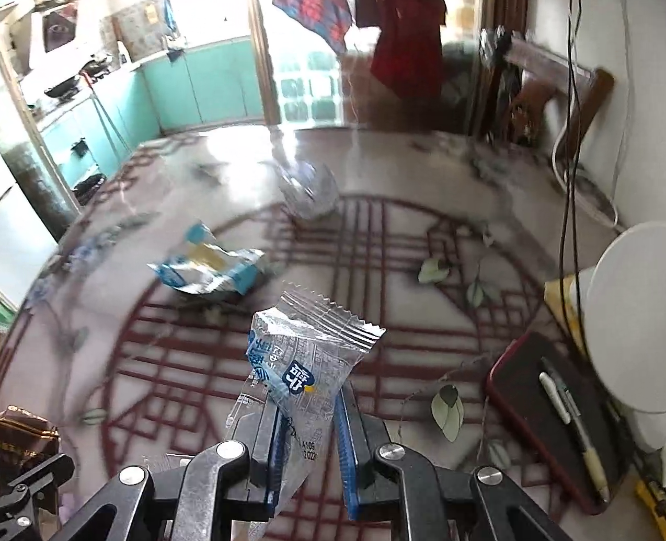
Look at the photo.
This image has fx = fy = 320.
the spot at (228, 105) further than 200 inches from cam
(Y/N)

N.

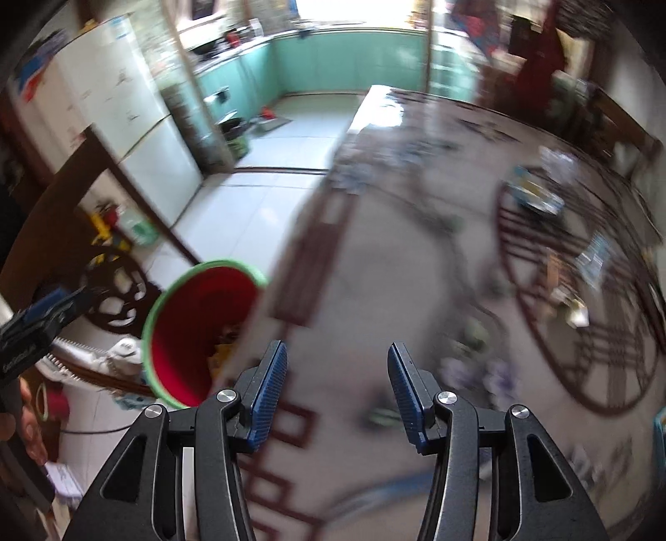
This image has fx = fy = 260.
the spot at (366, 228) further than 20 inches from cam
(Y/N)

N.

